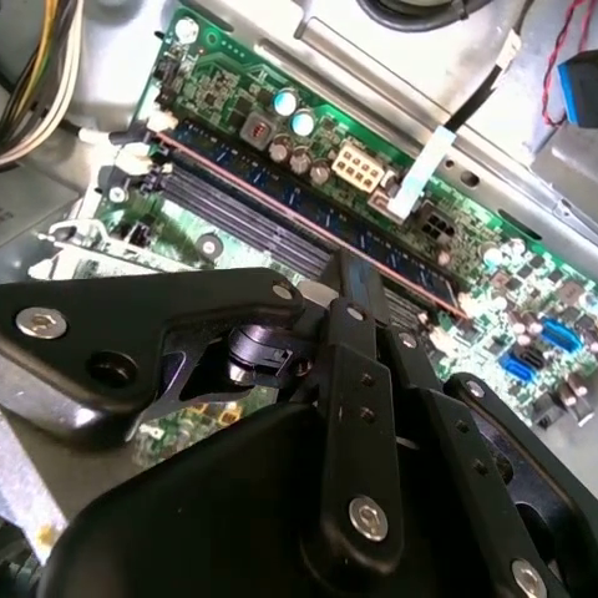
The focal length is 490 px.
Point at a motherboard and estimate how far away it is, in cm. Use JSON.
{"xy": [264, 177], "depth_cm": 18.7}
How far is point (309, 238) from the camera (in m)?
0.213
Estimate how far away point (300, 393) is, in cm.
10.2
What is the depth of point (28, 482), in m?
0.062
